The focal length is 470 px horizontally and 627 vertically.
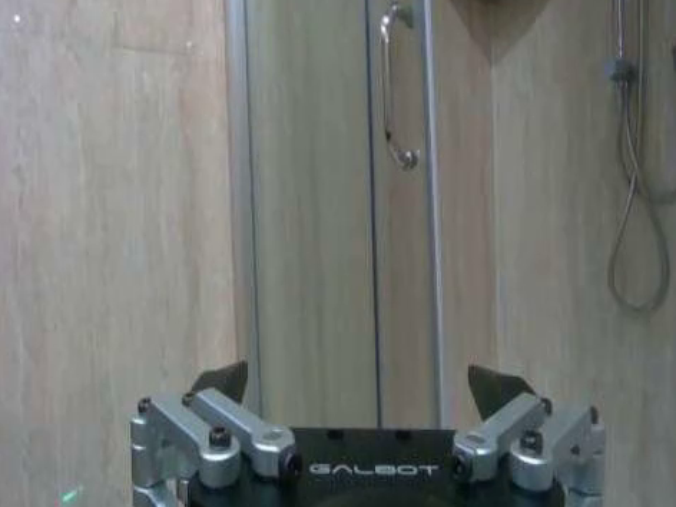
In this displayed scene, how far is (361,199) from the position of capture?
2.124 ft

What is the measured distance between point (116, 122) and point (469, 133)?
0.932m

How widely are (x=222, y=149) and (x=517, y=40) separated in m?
0.900

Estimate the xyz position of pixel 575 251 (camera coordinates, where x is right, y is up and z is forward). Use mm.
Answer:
(619, 5, 1227)

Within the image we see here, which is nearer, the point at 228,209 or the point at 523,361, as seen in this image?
the point at 228,209

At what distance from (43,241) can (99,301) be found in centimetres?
11.1

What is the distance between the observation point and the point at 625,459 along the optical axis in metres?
1.166

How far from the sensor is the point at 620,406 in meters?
1.164

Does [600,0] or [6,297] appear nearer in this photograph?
[6,297]

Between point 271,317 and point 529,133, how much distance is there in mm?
848

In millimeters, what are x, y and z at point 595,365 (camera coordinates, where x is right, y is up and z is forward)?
(654, -214, 1206)

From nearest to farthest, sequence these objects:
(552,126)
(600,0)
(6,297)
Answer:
(6,297) → (600,0) → (552,126)

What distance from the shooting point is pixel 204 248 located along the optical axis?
2.901 feet

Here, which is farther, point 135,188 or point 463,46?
point 463,46

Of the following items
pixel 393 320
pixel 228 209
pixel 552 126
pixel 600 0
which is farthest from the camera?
pixel 552 126

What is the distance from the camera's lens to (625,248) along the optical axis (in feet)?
3.725

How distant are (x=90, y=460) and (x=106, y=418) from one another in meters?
0.054

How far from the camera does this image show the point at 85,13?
755 mm

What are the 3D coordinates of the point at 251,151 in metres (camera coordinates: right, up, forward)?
(-0.169, 0.150, 0.902)

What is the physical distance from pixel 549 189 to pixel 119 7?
3.556 ft

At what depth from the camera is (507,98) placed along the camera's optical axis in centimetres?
135.3

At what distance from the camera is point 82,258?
76.8cm

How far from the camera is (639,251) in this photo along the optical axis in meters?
1.111
